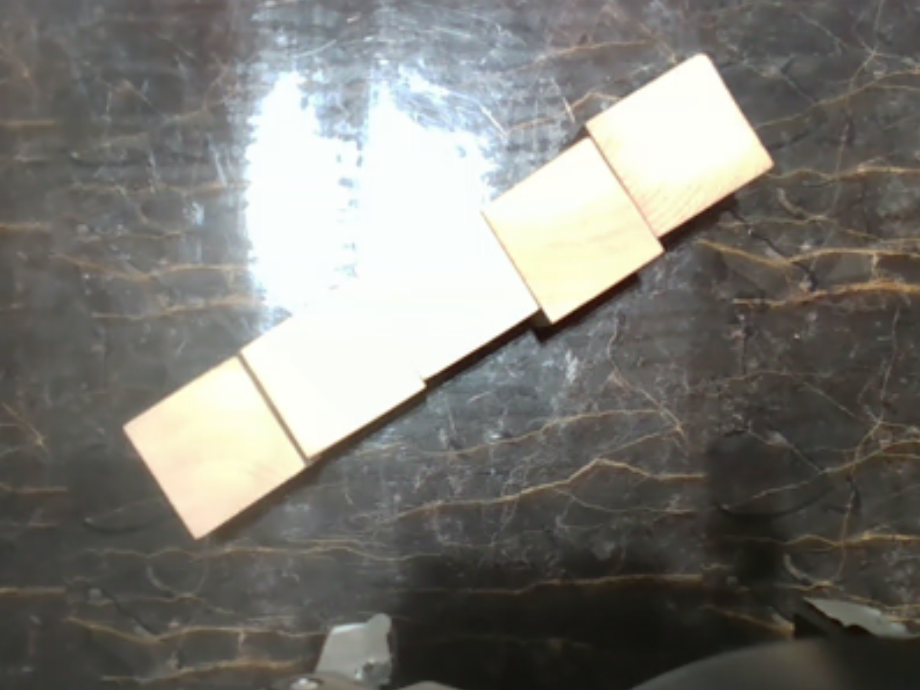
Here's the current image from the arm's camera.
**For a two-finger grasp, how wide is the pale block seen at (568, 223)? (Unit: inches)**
Approximately 1.8 inches.

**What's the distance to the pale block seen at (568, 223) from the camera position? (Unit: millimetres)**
373 millimetres or so.

